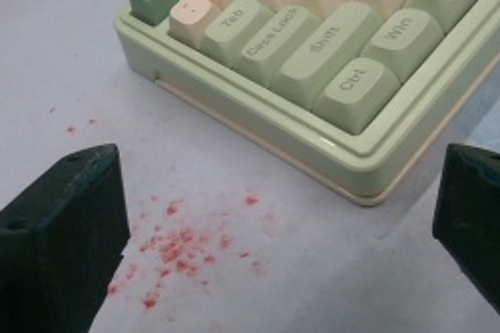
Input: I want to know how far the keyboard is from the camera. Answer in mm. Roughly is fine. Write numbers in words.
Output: one hundred thirty-seven millimetres
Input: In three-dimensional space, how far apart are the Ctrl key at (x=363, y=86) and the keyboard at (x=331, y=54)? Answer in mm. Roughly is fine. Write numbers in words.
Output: seventeen millimetres
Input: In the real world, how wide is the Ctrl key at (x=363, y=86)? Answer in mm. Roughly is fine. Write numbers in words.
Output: twenty-two millimetres
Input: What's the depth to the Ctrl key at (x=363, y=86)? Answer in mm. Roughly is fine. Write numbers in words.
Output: one hundred twenty-eight millimetres
